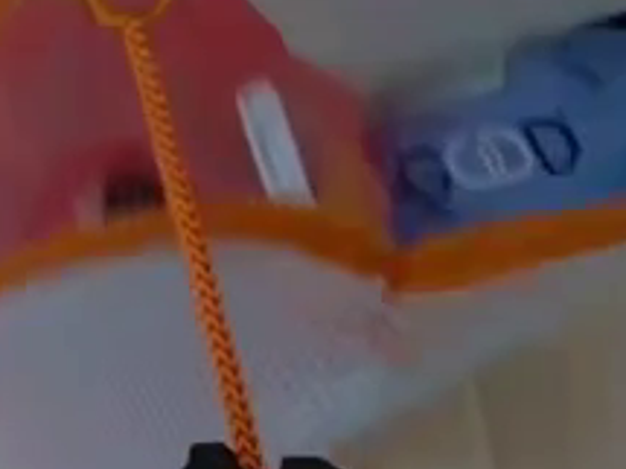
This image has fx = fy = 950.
distance camera the point at [566, 368]
I need it in inches. Digits only. 10.5
20 inches — is the point at [470, 415] closer than that to the camera? yep
What depth would a depth sensor at the camera report for the point at [624, 394]? I need it in inches. Digits only. 10.4
Calculate the distance from the point at [624, 394] to the point at [470, 415]. I need it in inches. Digits only. 1.6
